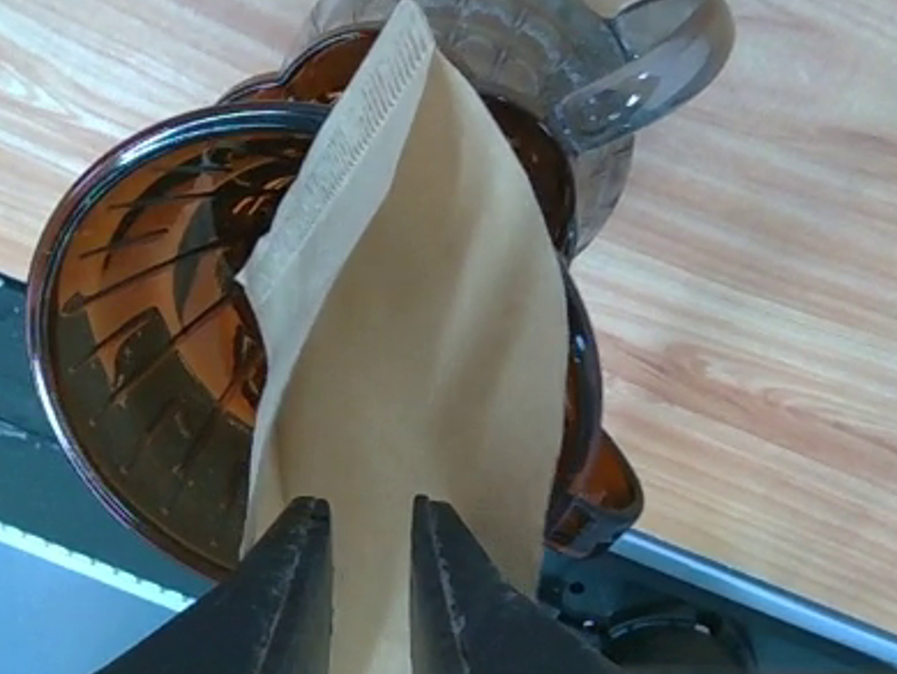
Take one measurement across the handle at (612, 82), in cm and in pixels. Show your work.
True size ≈ 5.2 cm
Edges: (548, 126), (727, 7)
Apparent size = √((727 − 548)² + (126 − 7)²) = 215 px
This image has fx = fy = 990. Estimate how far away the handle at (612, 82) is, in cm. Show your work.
Distance from the camera = focal length × true size ÷ apparent size = 990 × 5.2 ÷ 215 = 23.9 cm
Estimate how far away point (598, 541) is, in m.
0.20
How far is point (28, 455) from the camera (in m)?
0.42
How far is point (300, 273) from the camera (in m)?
0.15
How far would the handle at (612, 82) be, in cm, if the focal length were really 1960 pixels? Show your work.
Distance from the camera = focal length × true size ÷ apparent size = 1960 × 5.2 ÷ 215 = 47.4 cm
